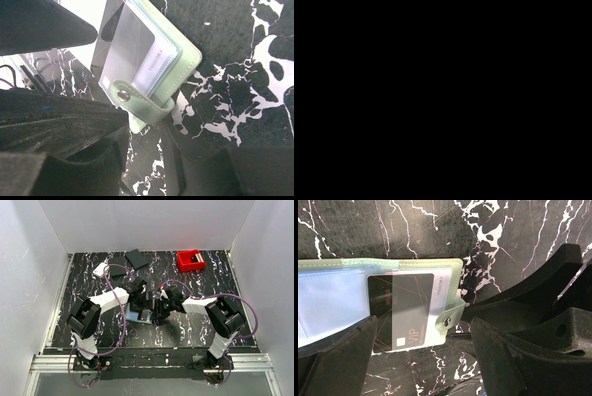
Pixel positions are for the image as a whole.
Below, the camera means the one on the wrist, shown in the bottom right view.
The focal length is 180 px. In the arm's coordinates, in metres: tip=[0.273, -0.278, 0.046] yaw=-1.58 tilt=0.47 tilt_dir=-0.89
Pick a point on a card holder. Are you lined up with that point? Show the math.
Card holder: pixel (317, 302)
Spot straight below the gripper: (416, 309)
Offset right in the image ≈ -0.075 m
Offset up in the image ≈ 0.023 m
Image right, in the arm's axes = (cos(yaw), sin(yaw)) = (cos(-1.58), sin(-1.58)) = (-0.009, -1.000)
Image up, in the arm's axes = (-sin(yaw), cos(yaw)) = (1.000, -0.009)
Move = offset right · image right + offset up · image up = -0.075 · (-0.009, -1.000) + 0.023 · (1.000, -0.009) = (0.024, 0.075) m
Target = tip + move = (0.273, -0.278) + (0.024, 0.075) = (0.297, -0.203) m
Distance to move = √(0.024² + 0.075²) = 0.079 m
Lined up (within 0.02 m)? 0.079 ≥ 0.02, so no
